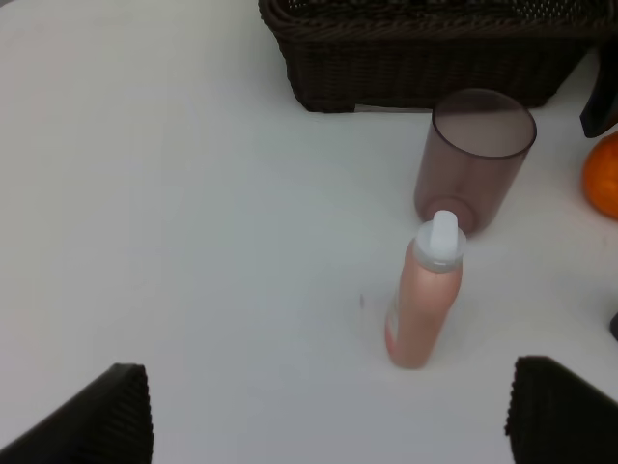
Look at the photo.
[request] How much more forward travel do the fingers need to be level with the pink bottle at pixel (424, 300), in mm? Use a full sentence.
[reply] Looking down the gripper's axis, the fingertips are behind the pink bottle at pixel (424, 300) by 190 mm.
[request] You're trying to reach the pink bottle at pixel (424, 300). Move left or right? Use a full sentence.
[reply] With the gripper as reference, the pink bottle at pixel (424, 300) sits to the right.
